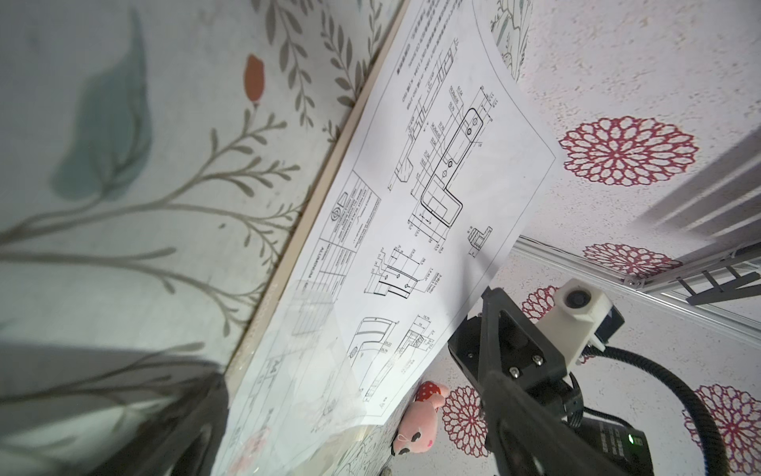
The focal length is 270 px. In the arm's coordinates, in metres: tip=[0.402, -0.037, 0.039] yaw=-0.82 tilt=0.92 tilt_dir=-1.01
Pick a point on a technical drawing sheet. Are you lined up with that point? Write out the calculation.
Technical drawing sheet: pixel (453, 156)
Spot straight below the gripper: (280, 327)
Offset right in the image ≈ 0.146 m
Offset up in the image ≈ 0.033 m
Image right, in the arm's axes = (cos(yaw), sin(yaw)) = (cos(-0.82), sin(-0.82)) = (0.682, -0.731)
Image up, in the arm's axes = (-sin(yaw), cos(yaw)) = (0.731, 0.682)
Move = offset right × image right + offset up × image up = 0.146 × (0.682, -0.731) + 0.033 × (0.731, 0.682) = (0.124, -0.084) m
New position = tip + move = (0.402, -0.037) + (0.124, -0.084) = (0.526, -0.121) m
Distance to move = √(0.124² + (-0.084)²) = 0.150 m
Lined up (within 0.02 m)? 0.150 ≥ 0.02, so no
